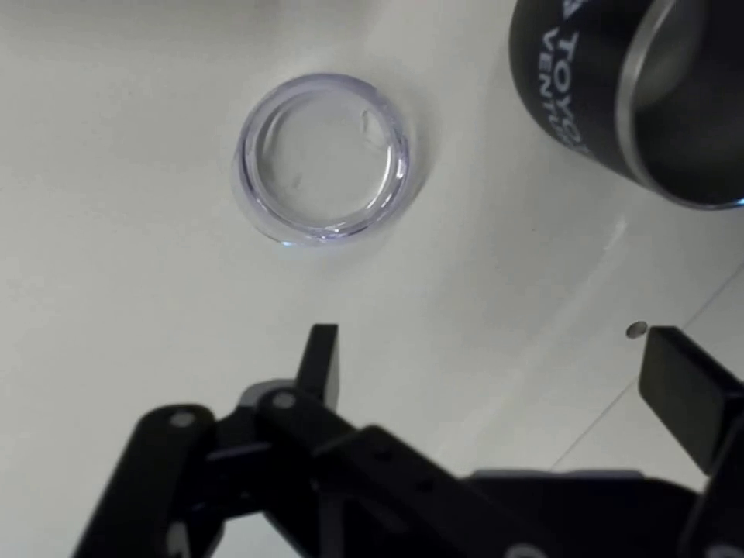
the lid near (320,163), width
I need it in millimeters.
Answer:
About 80mm.
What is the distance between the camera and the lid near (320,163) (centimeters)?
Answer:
About 26.2cm.
